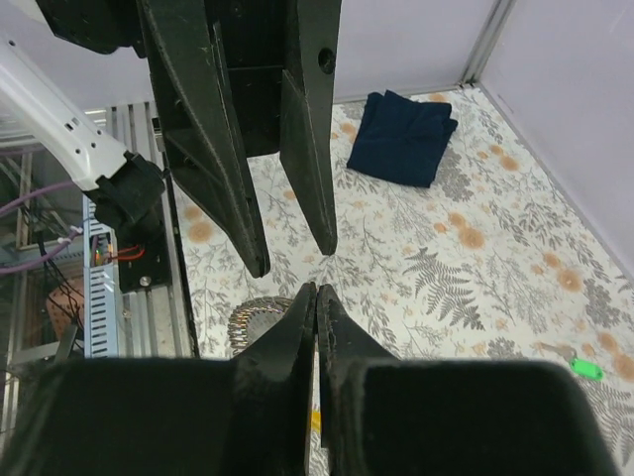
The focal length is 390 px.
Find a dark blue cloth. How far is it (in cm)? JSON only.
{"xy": [403, 134], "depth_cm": 73.3}
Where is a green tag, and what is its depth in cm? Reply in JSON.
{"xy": [586, 369], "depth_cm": 55.6}
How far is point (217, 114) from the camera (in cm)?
14.7
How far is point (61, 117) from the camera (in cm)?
41.5
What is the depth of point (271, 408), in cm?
4.5
